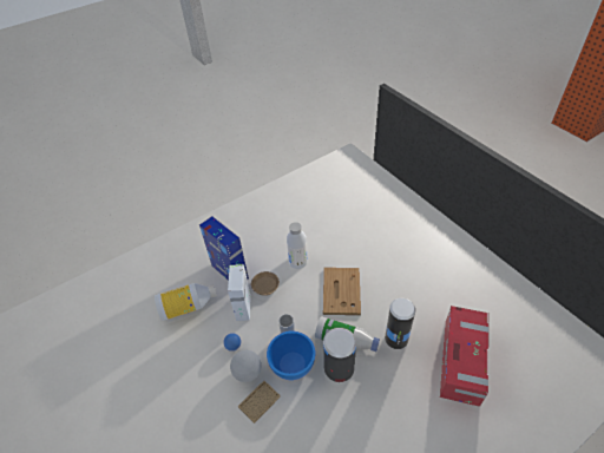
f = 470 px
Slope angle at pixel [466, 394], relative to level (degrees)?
89°.
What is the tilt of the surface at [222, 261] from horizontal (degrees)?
90°.
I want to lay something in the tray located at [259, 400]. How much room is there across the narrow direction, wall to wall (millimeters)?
43 mm.
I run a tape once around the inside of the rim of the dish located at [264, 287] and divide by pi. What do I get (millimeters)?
66 mm.
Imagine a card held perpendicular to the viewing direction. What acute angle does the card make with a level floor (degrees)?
42°.
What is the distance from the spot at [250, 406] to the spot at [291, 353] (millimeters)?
145 mm.
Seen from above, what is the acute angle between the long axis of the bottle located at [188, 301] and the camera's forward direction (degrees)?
73°.
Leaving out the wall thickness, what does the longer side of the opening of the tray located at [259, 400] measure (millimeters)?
69 mm.
